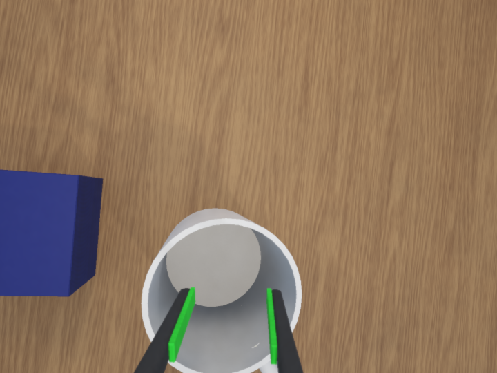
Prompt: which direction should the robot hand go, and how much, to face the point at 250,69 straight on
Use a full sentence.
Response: Centering the claw on the point at 250,69 means moving it 0.7 centimetres right and 12.4 centimetres up.

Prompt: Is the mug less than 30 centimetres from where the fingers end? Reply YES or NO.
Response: YES

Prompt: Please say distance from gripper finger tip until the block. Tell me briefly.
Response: Distance from the fingertips to the block: 12.9 centimetres.

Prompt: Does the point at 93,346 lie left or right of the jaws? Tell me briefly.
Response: Measured against the claw, the point at 93,346 lies left.

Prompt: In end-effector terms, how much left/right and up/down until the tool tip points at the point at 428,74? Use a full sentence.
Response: You point straight at the point at 428,74 after moving 18.1 centimetres right and 12.5 centimetres up.

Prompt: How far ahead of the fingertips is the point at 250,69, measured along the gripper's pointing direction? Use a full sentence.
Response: The forward distance from the fingertips along the approach axis to the point at 250,69 is 15.3 centimetres.

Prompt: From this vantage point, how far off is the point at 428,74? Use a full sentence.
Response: In camera coordinates, the point at 428,74 has a depth of 29.0 centimetres.

